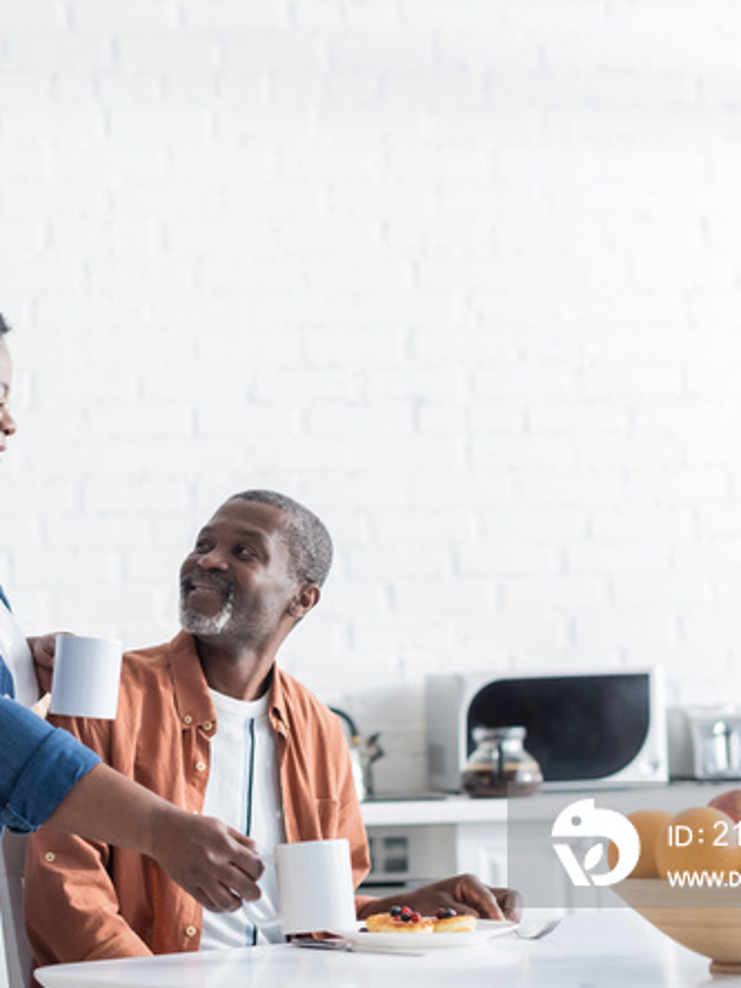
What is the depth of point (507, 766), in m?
3.49
